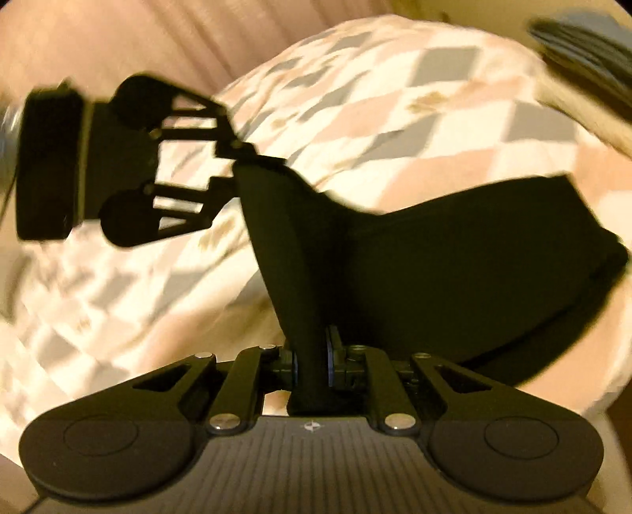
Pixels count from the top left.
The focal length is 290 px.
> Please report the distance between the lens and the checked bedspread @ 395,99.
50.6 centimetres
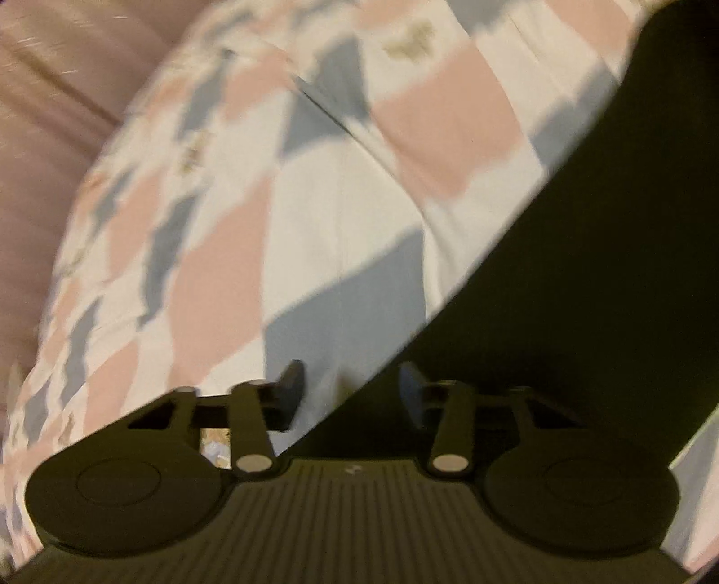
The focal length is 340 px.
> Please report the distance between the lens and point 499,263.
16.9 centimetres
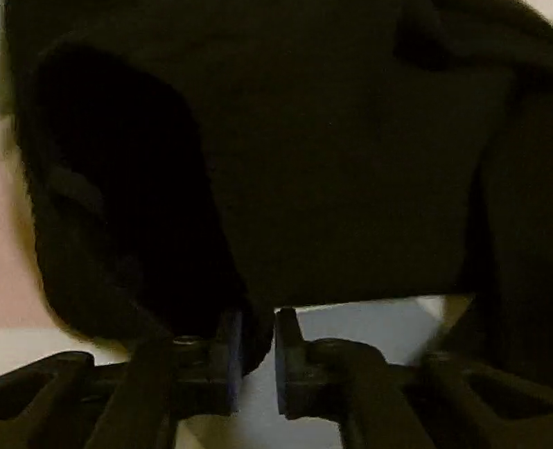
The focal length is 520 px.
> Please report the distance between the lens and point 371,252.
22.4 centimetres
